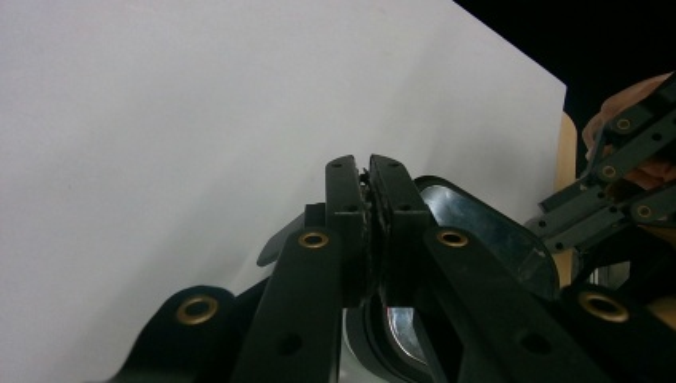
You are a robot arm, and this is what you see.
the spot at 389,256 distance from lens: 8.3 cm
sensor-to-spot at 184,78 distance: 21.3 cm
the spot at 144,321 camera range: 15.1 cm
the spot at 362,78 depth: 28.1 cm
